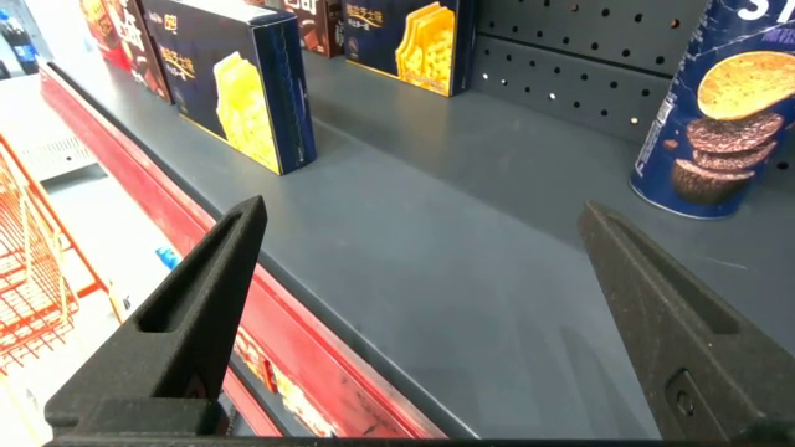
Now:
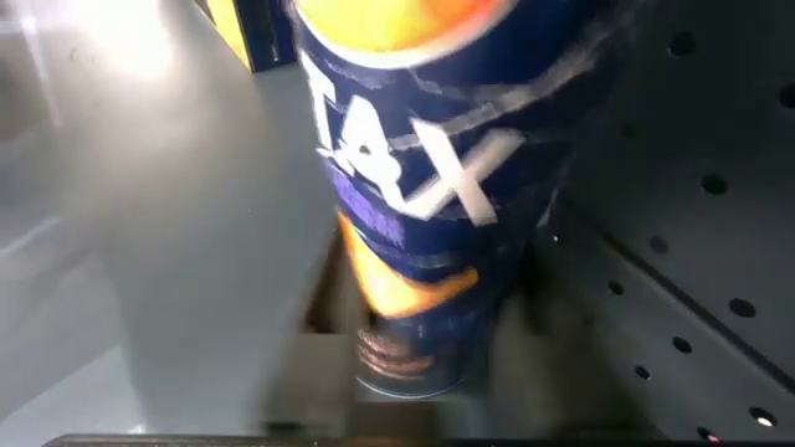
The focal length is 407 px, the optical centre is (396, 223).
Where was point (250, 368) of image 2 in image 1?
[605, 201]
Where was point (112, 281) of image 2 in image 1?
[495, 184]
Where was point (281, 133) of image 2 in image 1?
[493, 110]
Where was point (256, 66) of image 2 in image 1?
[455, 74]
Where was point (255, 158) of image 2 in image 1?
[495, 123]
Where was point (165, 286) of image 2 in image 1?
[525, 180]
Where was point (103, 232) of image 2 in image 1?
[459, 166]
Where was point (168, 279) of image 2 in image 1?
[523, 178]
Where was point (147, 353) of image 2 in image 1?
[552, 205]
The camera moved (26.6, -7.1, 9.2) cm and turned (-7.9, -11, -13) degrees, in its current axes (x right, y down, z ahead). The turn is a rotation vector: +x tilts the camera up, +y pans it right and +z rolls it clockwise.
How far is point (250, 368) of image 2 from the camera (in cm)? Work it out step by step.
Match in image 1: (605, 201)
Lens distortion: small
Corrected for the turn = (605, 201) rotated by (7.9, 11, 13) degrees = (725, 202)
Parallax in x = 725 - 250 = 475 px
Pixels from centre = 725 - 396 = 329 px
Depth = (focal length * move right - pixels from centre * move ahead) / parallax = (407 * 26.6 - 329 * 9.2) / 475 = (10826.2 - 3026.8) / 475 = 7799.4 / 475 = 16.4 cm
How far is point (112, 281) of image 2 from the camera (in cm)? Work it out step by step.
Match in image 1: (495, 184)
Lens distortion: small
Corrected for the turn = (495, 184) rotated by (7.9, 11, 13) degrees = (599, 157)
Parallax in x = 599 - 112 = 487 px
Pixels from centre = 599 - 396 = 203 px
Depth = (focal length * move right - pixels from centre * move ahead) / parallax = (407 * 26.6 - 203 * 9.2) / 487 = (10826.2 - 1867.6) / 487 = 8958.6 / 487 = 18.4 cm
